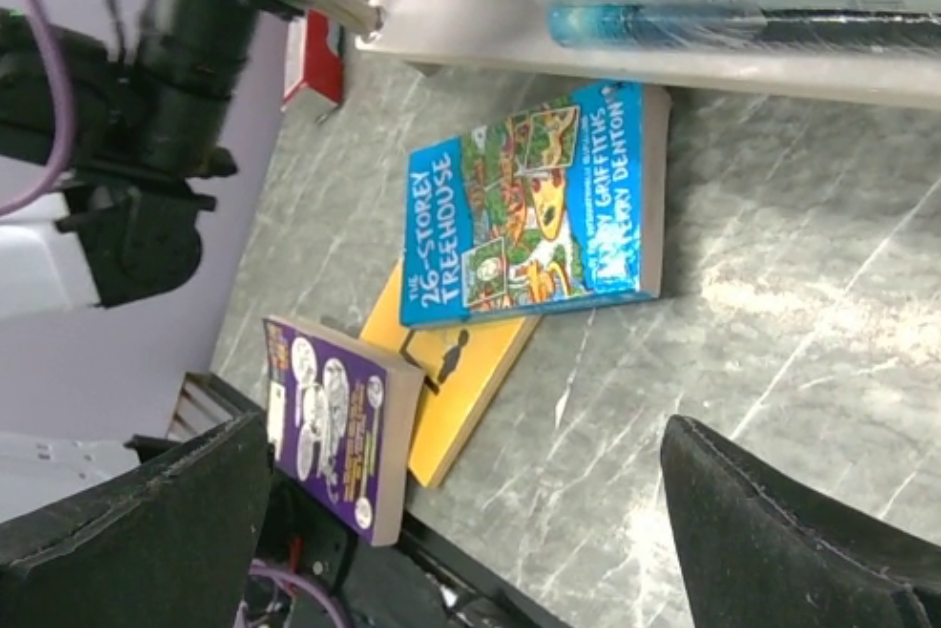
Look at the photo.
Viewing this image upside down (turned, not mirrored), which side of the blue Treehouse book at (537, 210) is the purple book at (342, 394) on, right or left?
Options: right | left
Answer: right
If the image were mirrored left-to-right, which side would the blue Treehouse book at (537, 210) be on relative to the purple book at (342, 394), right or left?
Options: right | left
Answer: left
